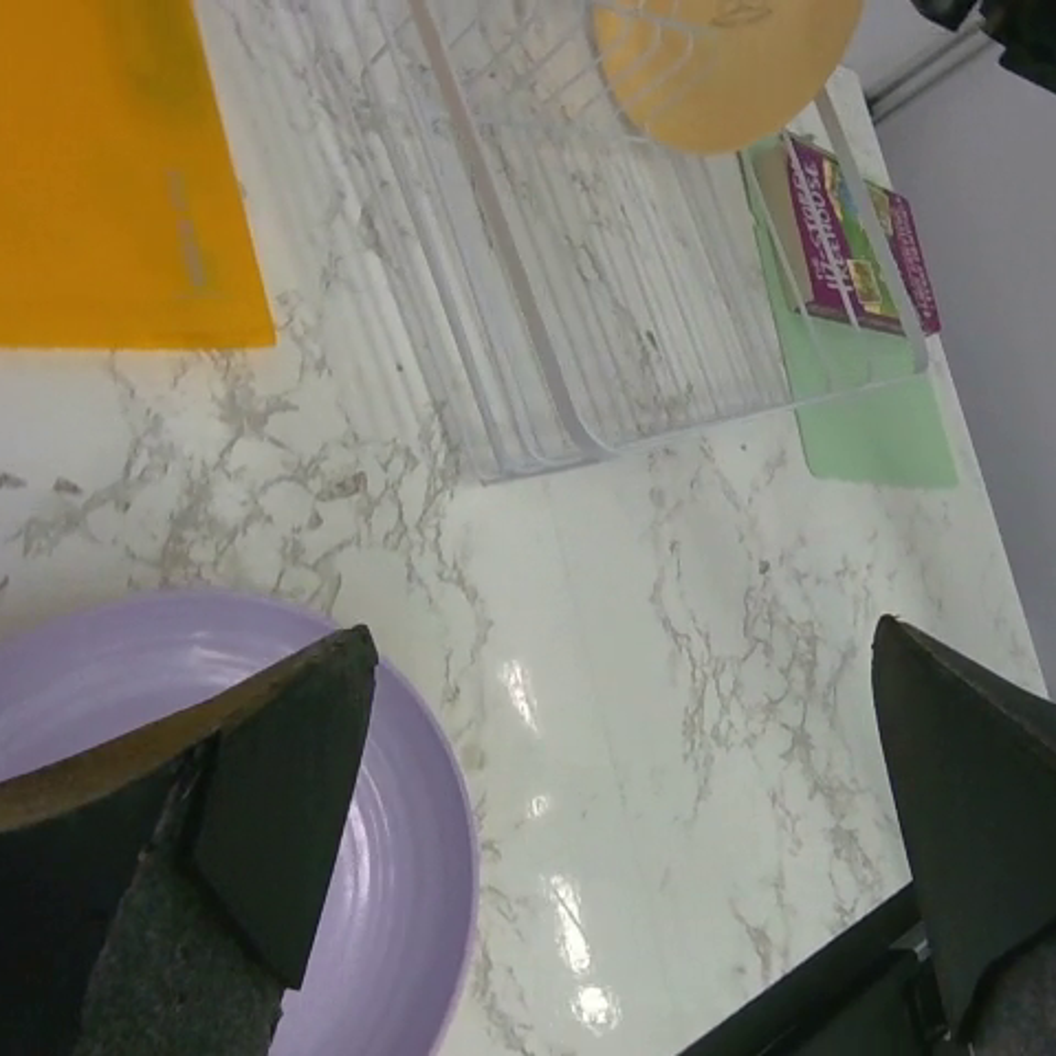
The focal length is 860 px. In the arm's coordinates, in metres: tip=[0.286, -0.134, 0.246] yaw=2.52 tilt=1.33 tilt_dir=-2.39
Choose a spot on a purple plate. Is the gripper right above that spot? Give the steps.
Purple plate: pixel (111, 669)
Where the gripper would land: (224, 766)
Offset right in the image: about -0.044 m
Offset up in the image: about 0.030 m
Image right, in the arm's axes = (cos(yaw), sin(yaw)) = (cos(2.52), sin(2.52)) = (-0.813, 0.582)
Image up, in the arm's axes = (-sin(yaw), cos(yaw)) = (-0.582, -0.813)
Move = offset right * image right + offset up * image up = -0.044 * (-0.813, 0.582) + 0.030 * (-0.582, -0.813) = (0.018, -0.050) m
Goal = tip + move = (0.286, -0.134) + (0.018, -0.050) = (0.304, -0.184) m
Length of the move = sqrt(0.018^2 + (-0.050)^2) = 0.053 m
Lined up (within 0.02 m)? 0.053 >= 0.02, so no
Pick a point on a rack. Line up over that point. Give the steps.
Rack: pixel (584, 309)
Where the gripper would land: (224, 766)
Offset right in the image: about 0.158 m
Offset up in the image: about 0.277 m
Image right, in the arm's axes = (cos(yaw), sin(yaw)) = (cos(2.52), sin(2.52)) = (-0.813, 0.582)
Image up, in the arm's axes = (-sin(yaw), cos(yaw)) = (-0.582, -0.813)
Move = offset right * image right + offset up * image up = 0.158 * (-0.813, 0.582) + 0.277 * (-0.582, -0.813) = (-0.290, -0.133) m
Goal = tip + move = (0.286, -0.134) + (-0.290, -0.133) = (-0.004, -0.267) m
Length of the move = sqrt((-0.290)^2 + (-0.133)^2) = 0.319 m
Lined up before moving (within 0.02 m)? 0.319 >= 0.02, so no
